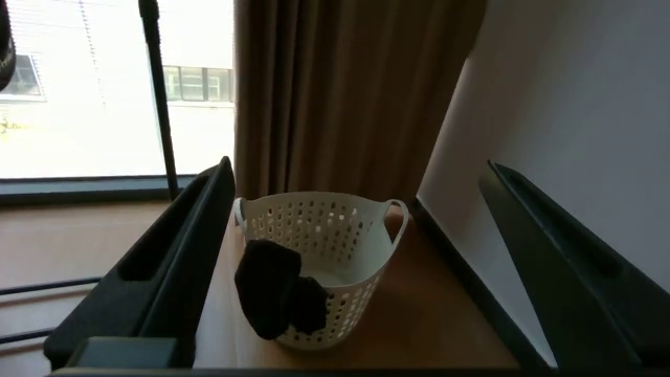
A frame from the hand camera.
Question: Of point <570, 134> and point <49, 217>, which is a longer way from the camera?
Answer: Point <49, 217>

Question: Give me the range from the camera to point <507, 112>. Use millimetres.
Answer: 1079mm

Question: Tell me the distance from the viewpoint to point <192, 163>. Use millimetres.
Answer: 1464mm

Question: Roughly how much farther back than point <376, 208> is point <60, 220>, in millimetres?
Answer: 206mm

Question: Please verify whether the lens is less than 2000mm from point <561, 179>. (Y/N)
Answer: Y

